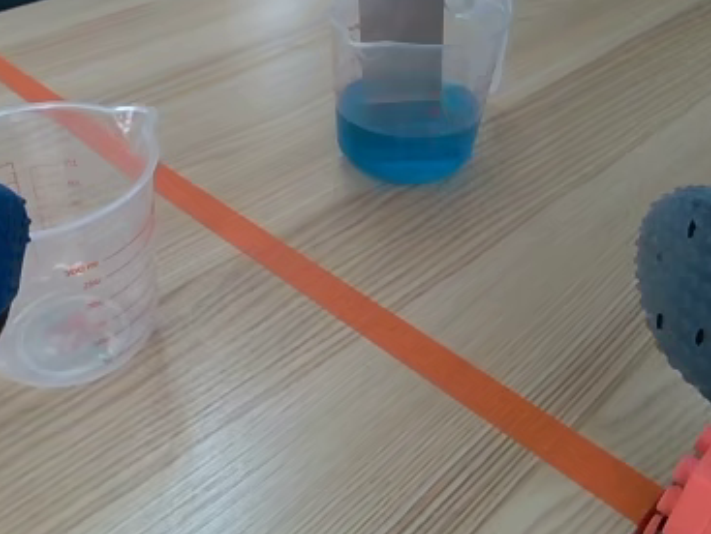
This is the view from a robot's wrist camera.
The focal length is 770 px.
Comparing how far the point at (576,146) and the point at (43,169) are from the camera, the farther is the point at (576,146).
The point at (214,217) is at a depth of 15.3 inches.
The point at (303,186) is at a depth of 16.3 inches.
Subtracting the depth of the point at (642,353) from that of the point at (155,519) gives -3.1 inches.
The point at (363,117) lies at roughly 15.7 inches from the camera.
